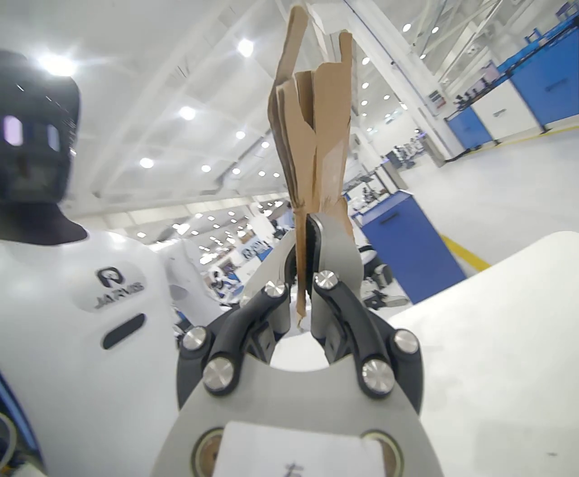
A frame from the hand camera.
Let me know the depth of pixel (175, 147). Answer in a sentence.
I'd estimate 4.37 m.
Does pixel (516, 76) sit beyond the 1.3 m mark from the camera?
yes
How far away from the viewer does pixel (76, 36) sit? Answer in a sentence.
Its depth is about 1.95 m.
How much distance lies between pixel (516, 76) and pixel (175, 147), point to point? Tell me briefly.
Around 6.17 m, point to point.
